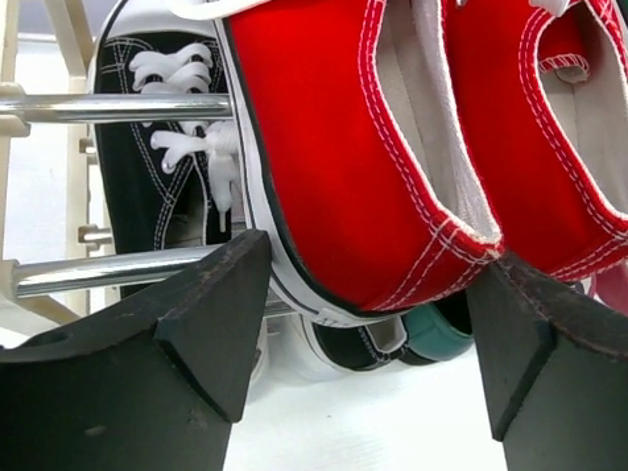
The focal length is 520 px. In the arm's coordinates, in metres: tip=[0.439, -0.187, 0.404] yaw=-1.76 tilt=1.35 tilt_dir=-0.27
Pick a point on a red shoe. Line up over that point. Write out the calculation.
Red shoe: pixel (366, 195)
Going straight down, the gripper lands at: (366, 236)
Error right in the image: about -0.007 m
Error up in the image: about 0.004 m
Image right, in the arm's axes = (cos(yaw), sin(yaw)) = (cos(-1.76), sin(-1.76)) = (-0.188, -0.982)
Image up, in the arm's axes = (-sin(yaw), cos(yaw)) = (0.982, -0.188)
Move = error right * image right + error up * image up = -0.007 * (-0.188, -0.982) + 0.004 * (0.982, -0.188) = (0.005, 0.006) m
New position = tip + move = (0.439, -0.187) + (0.005, 0.006) = (0.444, -0.181) m
Length of the move = sqrt(0.005^2 + 0.006^2) = 0.008 m
Lined up before moving (within 0.02 m)? 0.008 < 0.02, so yes
